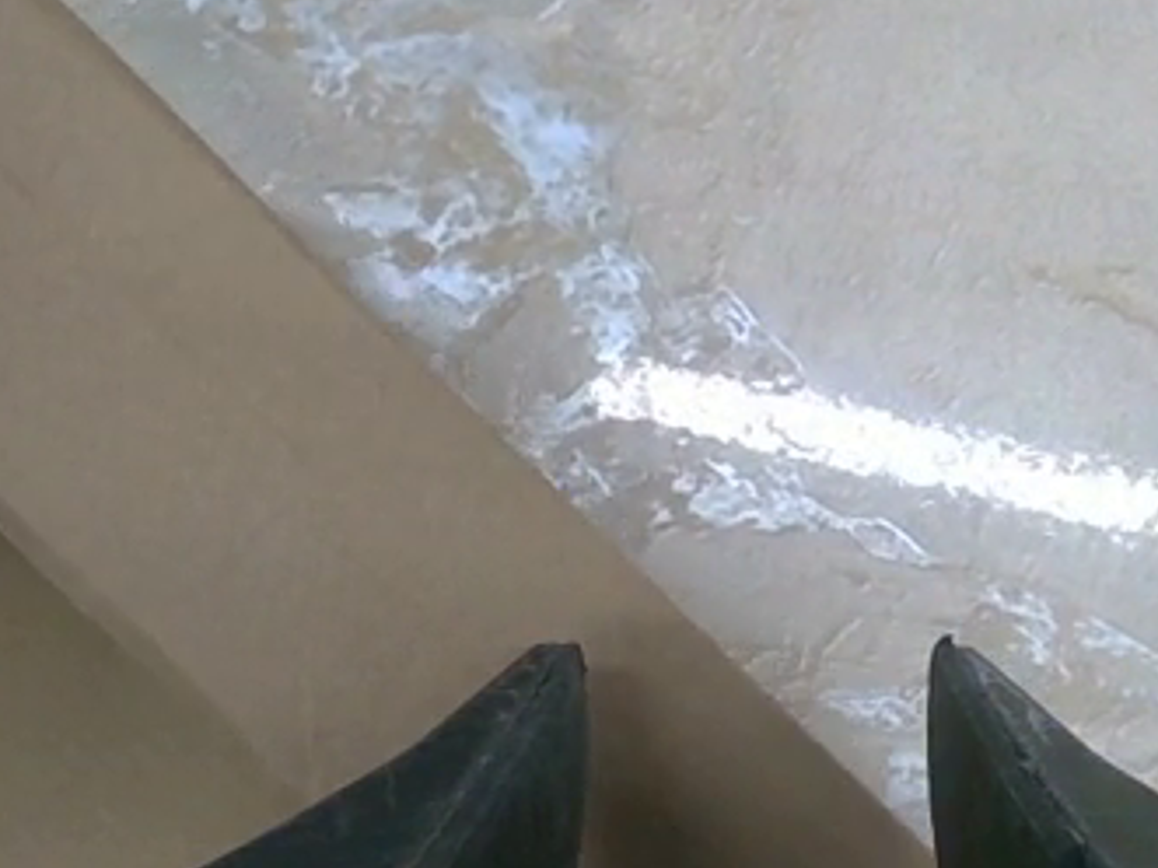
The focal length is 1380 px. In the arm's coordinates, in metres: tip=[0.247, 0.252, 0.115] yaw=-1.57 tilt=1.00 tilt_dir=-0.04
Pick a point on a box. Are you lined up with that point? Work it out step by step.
Box: at (145, 456)
Spot straight below the gripper: (749, 677)
Offset right in the picture ≈ -0.068 m
Offset up in the picture ≈ 0.024 m
Picture right, in the arm's axes = (cos(yaw), sin(yaw)) = (cos(-1.57), sin(-1.57)) = (0.001, -1.000)
Picture up, in the arm's axes = (-sin(yaw), cos(yaw)) = (1.000, 0.001)
Move = offset right × picture right + offset up × picture up = -0.068 × (0.001, -1.000) + 0.024 × (1.000, 0.001) = (0.024, 0.068) m
New position = tip + move = (0.247, 0.252) + (0.024, 0.068) = (0.271, 0.320) m
Length of the move = √(0.024² + 0.068²) = 0.072 m
Lined up (within 0.02 m)? 0.072 ≥ 0.02, so no
